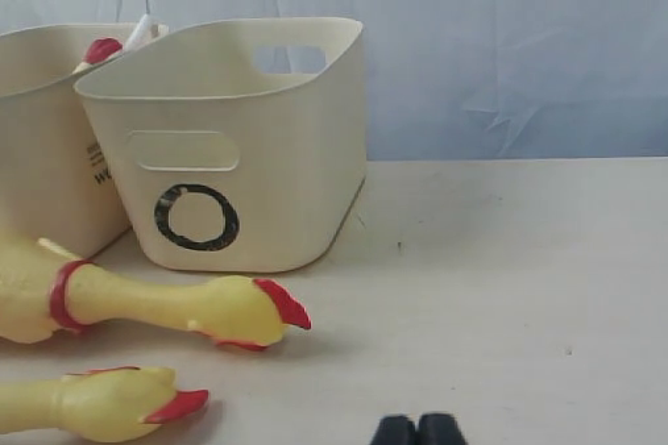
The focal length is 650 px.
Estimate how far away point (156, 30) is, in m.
0.639
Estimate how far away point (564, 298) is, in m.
0.462
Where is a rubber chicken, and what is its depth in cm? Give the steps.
Pixel: (121, 404)
Edges: (103, 370), (103, 441)
Span in the image = 441 - 370 = 71 px
Actual span ≈ 3.8 cm
Depth = focal length * actual span / span in the image = 650 * 3.8 / 71 = 34.8 cm
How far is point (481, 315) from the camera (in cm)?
45.1
